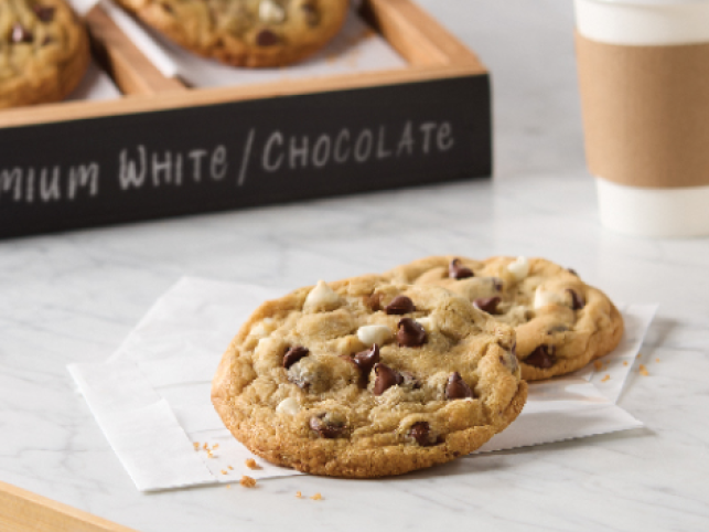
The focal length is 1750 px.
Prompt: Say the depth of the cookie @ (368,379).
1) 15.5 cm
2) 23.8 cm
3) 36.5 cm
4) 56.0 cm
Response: 4) 56.0 cm

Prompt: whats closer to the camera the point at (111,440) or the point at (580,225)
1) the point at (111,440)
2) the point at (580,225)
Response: 1) the point at (111,440)

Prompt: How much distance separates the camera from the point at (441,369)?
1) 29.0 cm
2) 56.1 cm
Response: 2) 56.1 cm

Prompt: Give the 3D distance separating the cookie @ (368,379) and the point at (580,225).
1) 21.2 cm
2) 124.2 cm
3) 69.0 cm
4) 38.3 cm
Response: 1) 21.2 cm

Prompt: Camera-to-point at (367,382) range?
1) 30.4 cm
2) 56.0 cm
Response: 2) 56.0 cm

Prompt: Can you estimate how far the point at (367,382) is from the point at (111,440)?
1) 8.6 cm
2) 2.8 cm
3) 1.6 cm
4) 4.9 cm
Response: 1) 8.6 cm

